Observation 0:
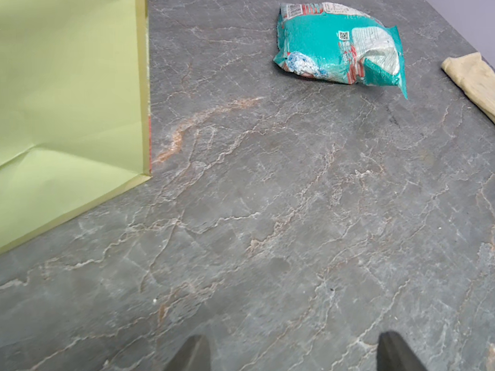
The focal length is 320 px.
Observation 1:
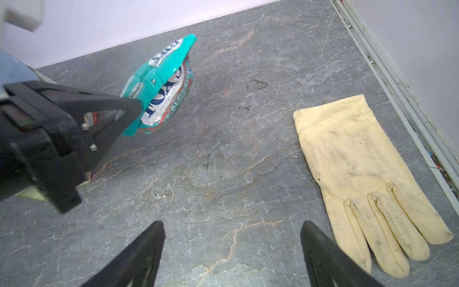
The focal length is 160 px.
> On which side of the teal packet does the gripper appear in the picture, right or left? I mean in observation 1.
Right.
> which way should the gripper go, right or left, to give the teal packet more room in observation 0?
Left.
